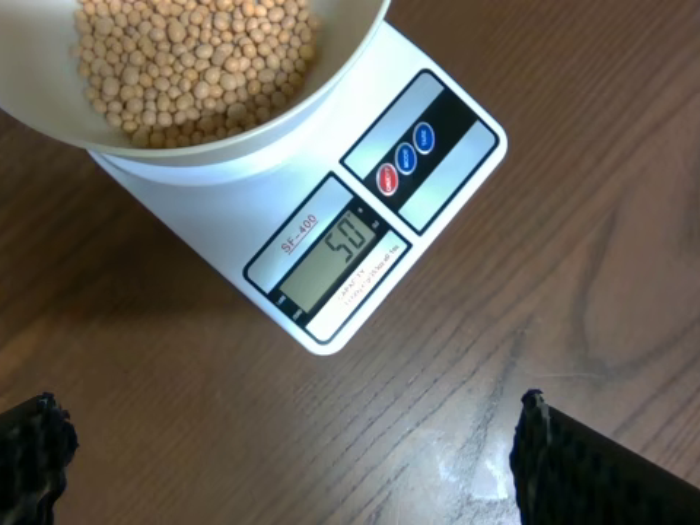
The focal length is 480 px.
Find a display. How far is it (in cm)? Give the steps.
Location: (346, 241)
Endpoints: (294, 301), (362, 223)
Apparent span = √((362 - 294)² + (301 - 223)²) = 103 px
True span ≈ 5.2 cm
Depth = focal length · true span / apparent span = 480 · 5.2 / 103 = 24.2 cm
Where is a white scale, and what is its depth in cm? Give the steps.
Location: (314, 232)
Endpoints: (208, 260), (405, 40)
Apparent span = √((405 - 208)² + (260 - 40)²) = 295 px
True span ≈ 15.3 cm
Depth = focal length · true span / apparent span = 480 · 15.3 / 295 = 24.9 cm
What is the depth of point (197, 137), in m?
0.21
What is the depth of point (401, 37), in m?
0.25
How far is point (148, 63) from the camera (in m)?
0.21
